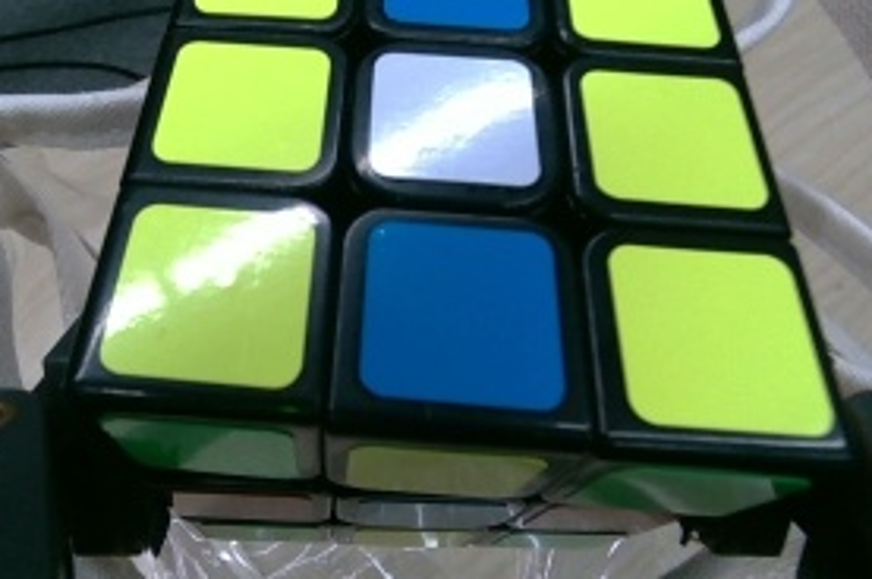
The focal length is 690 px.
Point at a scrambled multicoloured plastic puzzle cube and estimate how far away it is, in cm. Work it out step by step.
Position in the image: (451, 331)
Endpoints: (112, 221), (795, 254)
Size in pixels = sqrt((795 - 112)^2 + (254 - 221)^2) = 684 px
True size ≈ 7.0 cm
Distance = focal length * true size / size in pixels = 690 * 7.0 / 684 = 7.1 cm
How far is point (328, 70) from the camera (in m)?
0.08
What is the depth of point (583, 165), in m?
0.07
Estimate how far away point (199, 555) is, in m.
0.24
